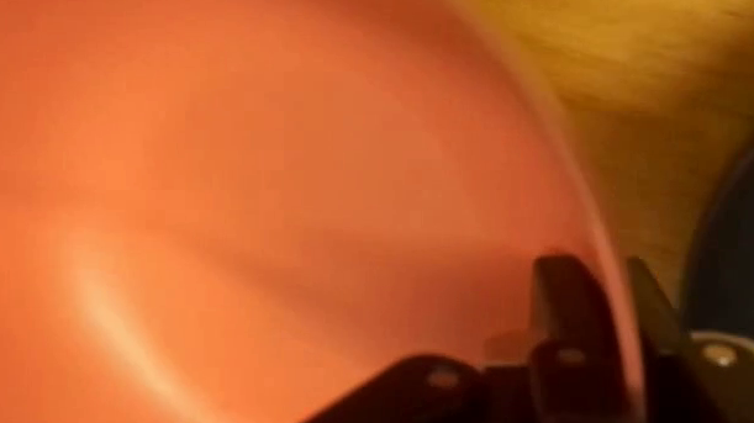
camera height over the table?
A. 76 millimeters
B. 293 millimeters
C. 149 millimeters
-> B
